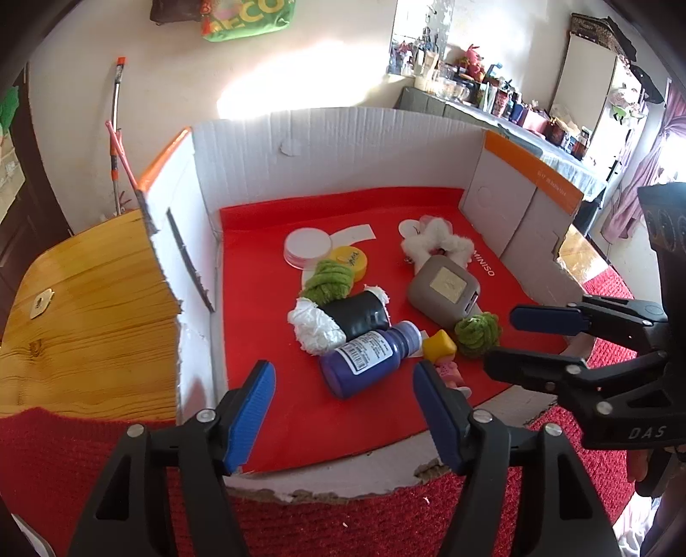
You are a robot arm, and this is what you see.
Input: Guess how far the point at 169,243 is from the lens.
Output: 11.0 centimeters
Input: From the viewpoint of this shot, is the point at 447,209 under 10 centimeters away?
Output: no
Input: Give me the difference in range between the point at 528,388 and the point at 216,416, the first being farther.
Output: 2.3 centimeters
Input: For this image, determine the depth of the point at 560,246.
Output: 16.5 centimeters
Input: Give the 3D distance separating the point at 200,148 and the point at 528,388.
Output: 25.7 centimeters
